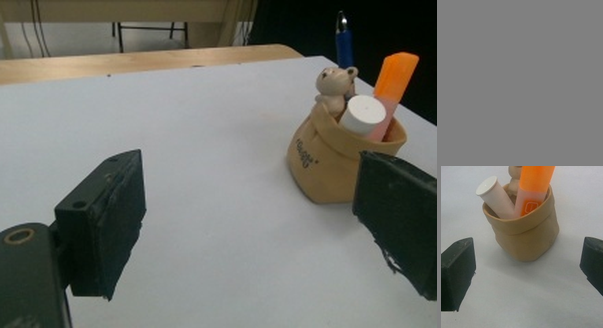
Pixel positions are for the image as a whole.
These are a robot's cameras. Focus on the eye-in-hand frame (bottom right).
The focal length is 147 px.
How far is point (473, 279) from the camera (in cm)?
19.5
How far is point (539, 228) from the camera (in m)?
0.155
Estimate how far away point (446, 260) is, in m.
0.071
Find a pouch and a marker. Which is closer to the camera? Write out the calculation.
Pouch: at (527, 237), depth ≈ 15.4 cm
Marker: at (533, 189), depth ≈ 13.0 cm
Comparison: 13.0 < 15.4
Closer: marker
